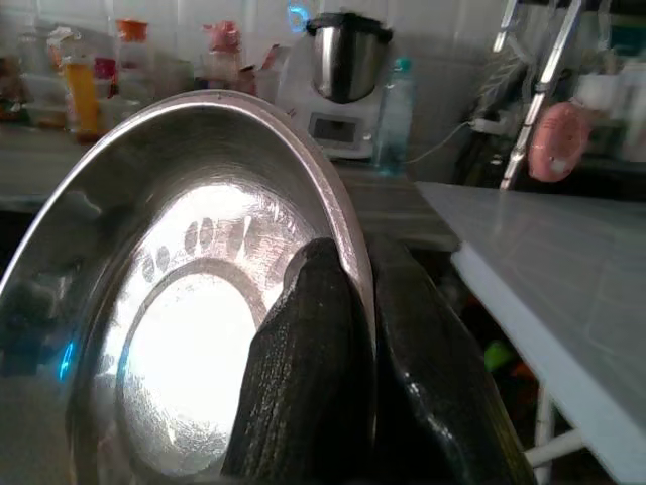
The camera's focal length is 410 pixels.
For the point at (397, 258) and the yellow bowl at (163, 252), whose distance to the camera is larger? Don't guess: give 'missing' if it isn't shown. missing
